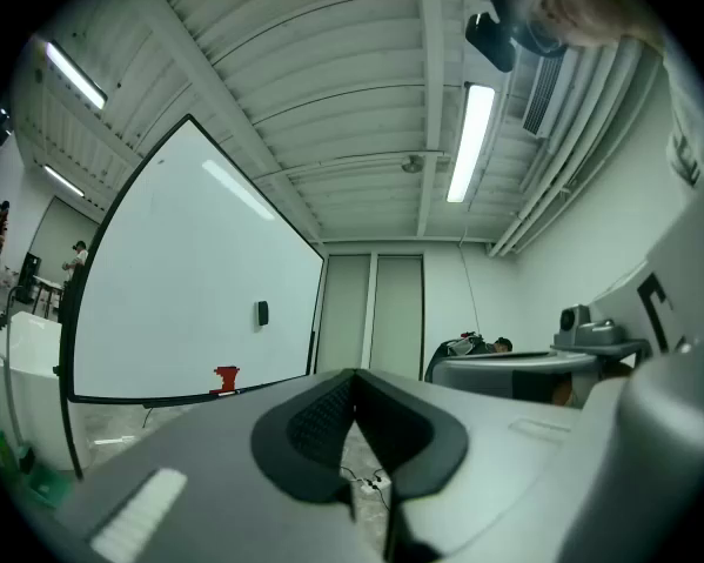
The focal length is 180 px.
In this image, the depth of the eraser @ <263, 315> is roughly 0.70 meters.
Comparing the spot at <308, 270> with the spot at <359, 199>, the nearer to the camera is the spot at <308, 270>.
The distance from the camera to the spot at <455, 263> is 2.25 meters.
